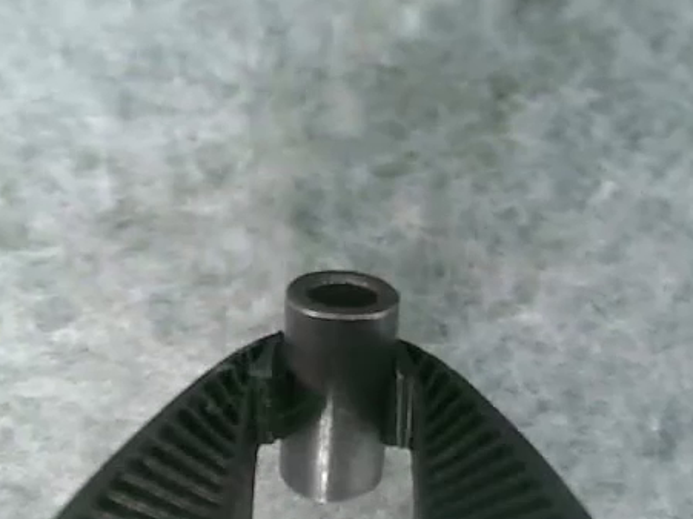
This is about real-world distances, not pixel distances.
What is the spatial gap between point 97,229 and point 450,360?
0.230 feet

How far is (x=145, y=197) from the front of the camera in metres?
0.125

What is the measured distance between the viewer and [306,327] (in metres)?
0.110

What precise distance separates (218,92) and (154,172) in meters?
0.019

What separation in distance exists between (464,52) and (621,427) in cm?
8.2

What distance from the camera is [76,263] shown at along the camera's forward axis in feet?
0.433

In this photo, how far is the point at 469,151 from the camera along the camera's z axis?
0.383 feet

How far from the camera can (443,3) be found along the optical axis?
10.7 centimetres

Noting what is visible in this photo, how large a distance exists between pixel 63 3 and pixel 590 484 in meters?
0.136

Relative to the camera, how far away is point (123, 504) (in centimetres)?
8.9

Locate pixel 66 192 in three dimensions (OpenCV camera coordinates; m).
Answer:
(-0.050, -0.012, 0.127)

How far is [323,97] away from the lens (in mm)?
115

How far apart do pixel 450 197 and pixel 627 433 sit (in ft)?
0.211

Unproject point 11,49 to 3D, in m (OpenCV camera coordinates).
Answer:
(-0.055, -0.034, 0.117)

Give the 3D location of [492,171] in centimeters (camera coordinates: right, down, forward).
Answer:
(2.5, -1.5, 11.8)

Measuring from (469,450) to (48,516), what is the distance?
10.5cm

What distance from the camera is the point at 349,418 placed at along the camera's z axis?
114 millimetres

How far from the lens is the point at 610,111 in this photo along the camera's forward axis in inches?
4.44
